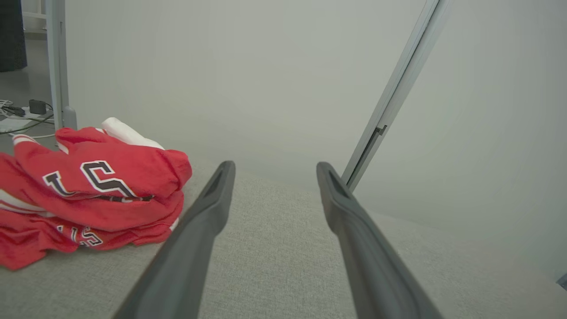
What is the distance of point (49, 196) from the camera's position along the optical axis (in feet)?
0.634

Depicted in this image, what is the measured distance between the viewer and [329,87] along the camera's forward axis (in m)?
0.632

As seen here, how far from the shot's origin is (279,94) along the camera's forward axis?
65.1cm

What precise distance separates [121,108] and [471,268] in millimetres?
1007

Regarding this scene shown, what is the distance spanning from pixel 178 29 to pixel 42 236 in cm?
59.5

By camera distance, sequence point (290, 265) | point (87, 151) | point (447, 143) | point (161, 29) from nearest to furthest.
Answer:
point (87, 151), point (290, 265), point (161, 29), point (447, 143)

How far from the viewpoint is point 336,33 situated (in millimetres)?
577

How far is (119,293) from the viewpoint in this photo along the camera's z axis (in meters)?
0.194

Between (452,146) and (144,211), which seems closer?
(144,211)

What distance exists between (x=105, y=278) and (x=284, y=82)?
57.5cm

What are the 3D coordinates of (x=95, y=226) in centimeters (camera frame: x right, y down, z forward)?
(-17.9, 6.9, 20.2)

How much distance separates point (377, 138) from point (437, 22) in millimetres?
344

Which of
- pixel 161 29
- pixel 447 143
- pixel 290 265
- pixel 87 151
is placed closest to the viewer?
pixel 87 151

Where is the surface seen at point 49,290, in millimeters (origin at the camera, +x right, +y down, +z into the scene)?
(-207, 121, 179)

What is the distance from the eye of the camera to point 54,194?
0.195 meters

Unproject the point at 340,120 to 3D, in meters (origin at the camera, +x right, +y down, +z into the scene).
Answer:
(0.181, -0.105, 0.670)

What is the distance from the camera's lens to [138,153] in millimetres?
234

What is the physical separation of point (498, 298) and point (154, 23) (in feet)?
3.189

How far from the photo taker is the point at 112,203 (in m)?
0.209

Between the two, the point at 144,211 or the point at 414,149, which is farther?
the point at 414,149

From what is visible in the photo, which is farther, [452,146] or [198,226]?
[452,146]

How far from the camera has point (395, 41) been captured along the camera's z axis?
572 millimetres

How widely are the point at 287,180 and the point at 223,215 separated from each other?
68.5cm
